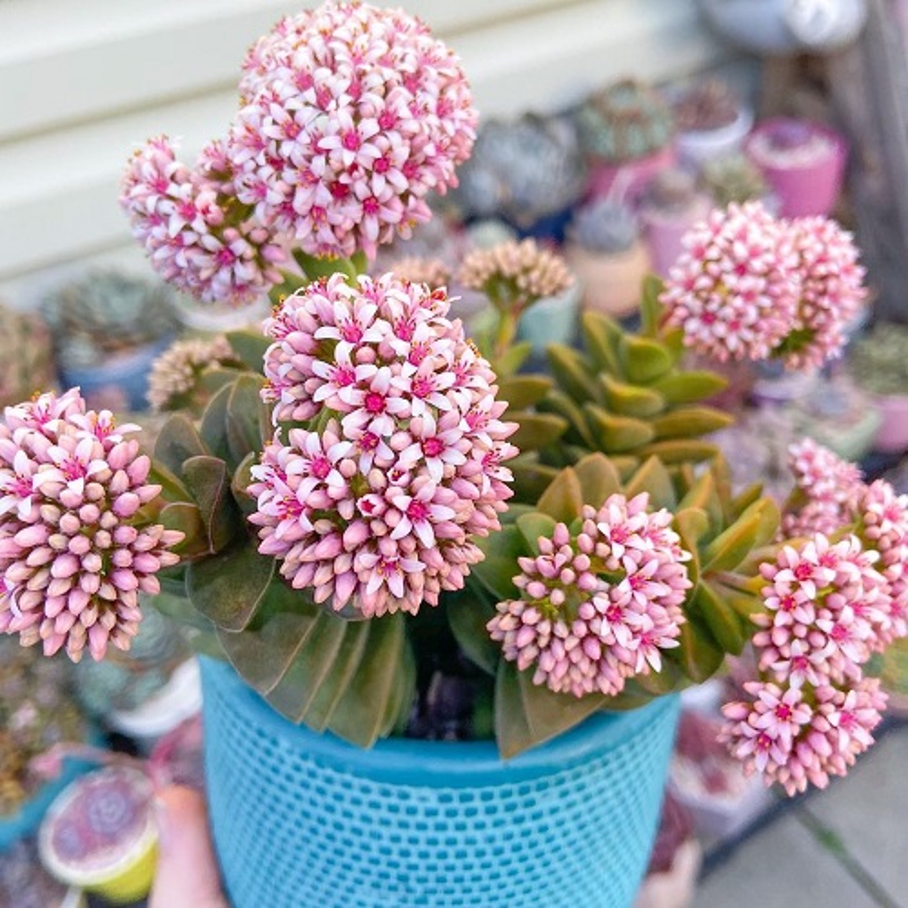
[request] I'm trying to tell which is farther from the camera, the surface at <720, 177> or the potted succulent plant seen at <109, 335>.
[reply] the surface at <720, 177>
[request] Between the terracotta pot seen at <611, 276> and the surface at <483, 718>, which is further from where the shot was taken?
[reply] the terracotta pot seen at <611, 276>
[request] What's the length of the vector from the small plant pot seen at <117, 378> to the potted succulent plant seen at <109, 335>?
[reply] about 0.04 metres
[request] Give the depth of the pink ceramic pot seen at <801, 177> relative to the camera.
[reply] about 1.62 metres
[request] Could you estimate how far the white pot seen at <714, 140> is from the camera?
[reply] about 1.63 metres
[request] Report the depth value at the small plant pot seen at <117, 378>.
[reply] about 1.35 metres
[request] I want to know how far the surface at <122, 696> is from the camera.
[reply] about 1.24 metres
